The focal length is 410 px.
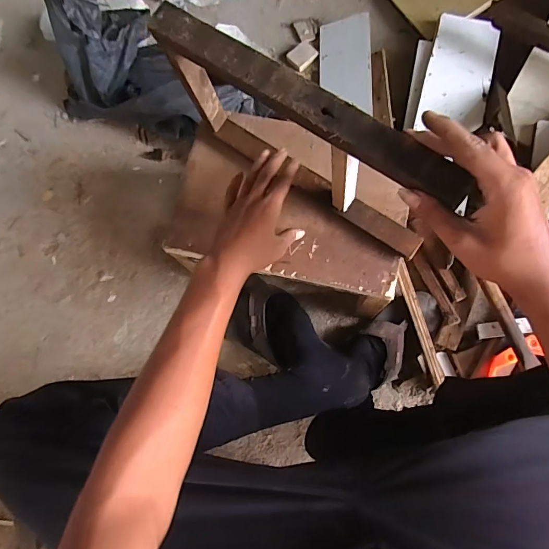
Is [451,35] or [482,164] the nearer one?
[482,164]

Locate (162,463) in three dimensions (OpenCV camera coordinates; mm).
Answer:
(-88, 151, 318)

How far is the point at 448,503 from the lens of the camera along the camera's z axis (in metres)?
0.419

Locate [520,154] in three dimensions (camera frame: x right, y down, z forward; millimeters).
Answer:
(444, -215, 728)

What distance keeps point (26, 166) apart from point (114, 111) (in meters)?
0.220

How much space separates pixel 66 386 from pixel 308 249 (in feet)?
1.151

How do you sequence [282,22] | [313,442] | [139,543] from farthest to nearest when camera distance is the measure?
[282,22] → [313,442] → [139,543]

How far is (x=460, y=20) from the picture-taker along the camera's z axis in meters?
0.776

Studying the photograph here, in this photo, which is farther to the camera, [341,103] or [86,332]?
[86,332]

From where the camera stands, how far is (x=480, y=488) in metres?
0.420

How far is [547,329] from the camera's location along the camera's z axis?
0.304 m

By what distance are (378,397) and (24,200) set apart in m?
0.799

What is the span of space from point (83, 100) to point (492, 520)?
3.116 ft

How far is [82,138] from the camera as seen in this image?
0.877 m

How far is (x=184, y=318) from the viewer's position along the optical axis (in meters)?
0.391

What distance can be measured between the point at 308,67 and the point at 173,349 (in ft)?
2.336

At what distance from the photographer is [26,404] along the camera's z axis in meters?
0.491

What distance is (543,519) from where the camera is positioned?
0.402m

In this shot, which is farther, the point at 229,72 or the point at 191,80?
the point at 191,80

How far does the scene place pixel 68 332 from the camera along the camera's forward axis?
76.9 cm

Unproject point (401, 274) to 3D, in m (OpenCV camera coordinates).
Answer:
(0.213, 0.001, 0.672)

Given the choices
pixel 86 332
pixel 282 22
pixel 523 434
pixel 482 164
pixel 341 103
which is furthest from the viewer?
pixel 282 22

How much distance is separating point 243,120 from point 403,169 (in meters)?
0.334
